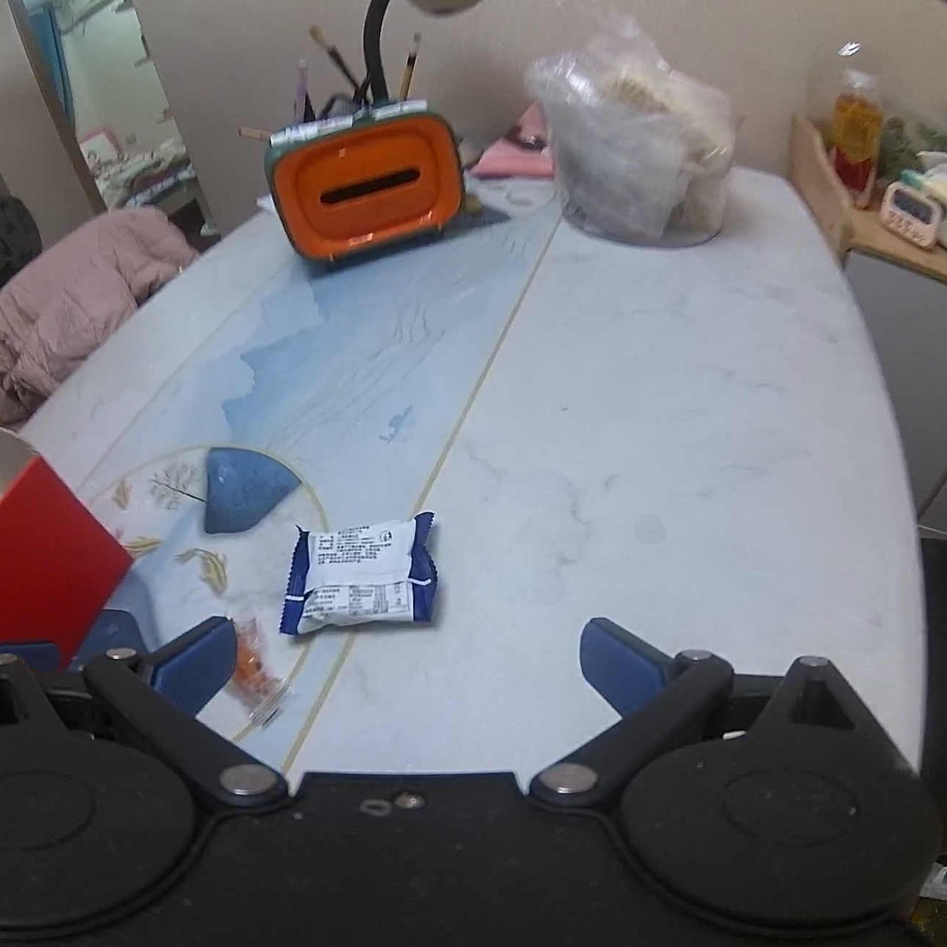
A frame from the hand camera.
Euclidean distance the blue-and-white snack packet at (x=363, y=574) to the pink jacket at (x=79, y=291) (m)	0.999
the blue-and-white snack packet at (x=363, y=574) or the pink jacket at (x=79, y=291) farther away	pink jacket
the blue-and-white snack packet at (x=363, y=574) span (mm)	79
